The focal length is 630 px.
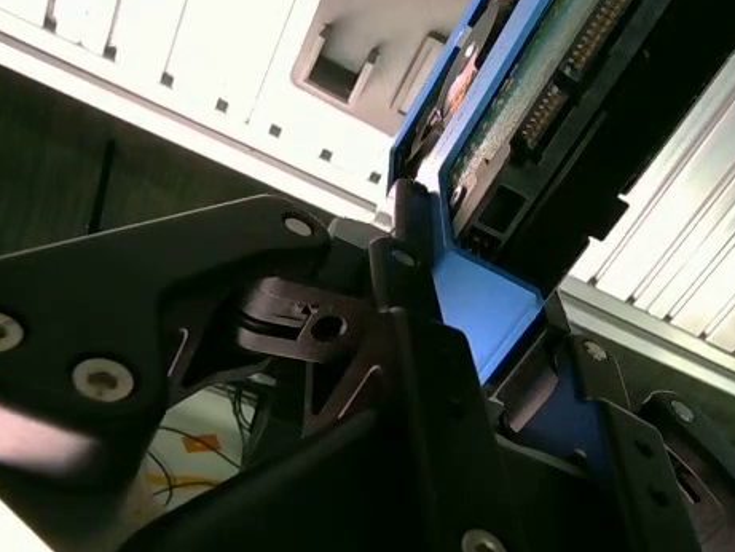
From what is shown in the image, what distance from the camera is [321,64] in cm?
42.2

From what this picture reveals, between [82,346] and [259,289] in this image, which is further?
[259,289]

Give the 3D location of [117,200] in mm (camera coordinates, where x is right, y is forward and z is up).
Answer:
(-537, 1409, 163)

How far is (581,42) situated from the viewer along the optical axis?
0.394ft

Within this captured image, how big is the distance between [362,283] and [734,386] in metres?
0.558

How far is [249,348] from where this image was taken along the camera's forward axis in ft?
0.370

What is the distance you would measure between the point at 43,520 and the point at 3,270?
30 millimetres

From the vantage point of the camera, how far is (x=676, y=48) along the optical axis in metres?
0.113

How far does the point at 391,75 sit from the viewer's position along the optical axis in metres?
0.429

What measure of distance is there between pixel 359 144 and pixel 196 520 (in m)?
0.419

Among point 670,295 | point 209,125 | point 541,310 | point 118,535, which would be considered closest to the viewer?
point 118,535

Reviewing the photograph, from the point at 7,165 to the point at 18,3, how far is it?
1.093m

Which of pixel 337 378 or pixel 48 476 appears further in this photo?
pixel 337 378

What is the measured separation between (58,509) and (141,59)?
436mm

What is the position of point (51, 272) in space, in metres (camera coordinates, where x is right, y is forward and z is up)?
(-0.039, 0.080, 0.000)

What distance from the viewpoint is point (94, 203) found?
1.388 metres

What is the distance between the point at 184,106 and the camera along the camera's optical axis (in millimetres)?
462

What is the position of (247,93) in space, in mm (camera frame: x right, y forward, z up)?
(-83, 454, 128)

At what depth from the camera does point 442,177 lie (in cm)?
16.3

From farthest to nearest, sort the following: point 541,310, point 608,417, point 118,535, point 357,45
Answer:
point 357,45 → point 541,310 → point 608,417 → point 118,535

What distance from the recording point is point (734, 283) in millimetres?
499

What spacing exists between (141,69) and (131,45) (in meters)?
0.016

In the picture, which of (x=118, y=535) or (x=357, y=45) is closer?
(x=118, y=535)
